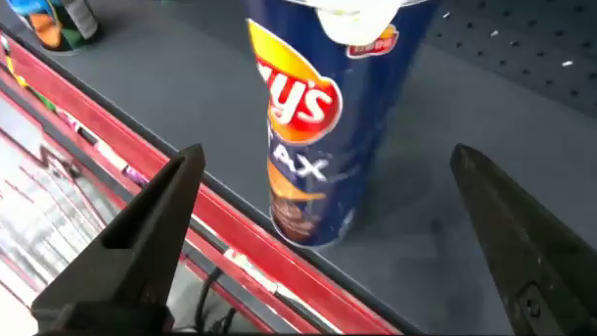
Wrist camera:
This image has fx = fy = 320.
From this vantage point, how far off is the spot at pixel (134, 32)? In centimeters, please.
about 37.9 centimeters
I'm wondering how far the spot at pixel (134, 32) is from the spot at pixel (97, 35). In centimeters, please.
about 3.9 centimeters
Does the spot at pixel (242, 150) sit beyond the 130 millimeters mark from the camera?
yes
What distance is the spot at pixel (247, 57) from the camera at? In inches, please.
about 14.3 inches
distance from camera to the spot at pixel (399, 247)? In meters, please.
about 0.249 meters
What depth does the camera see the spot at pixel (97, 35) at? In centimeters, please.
about 36.6 centimeters
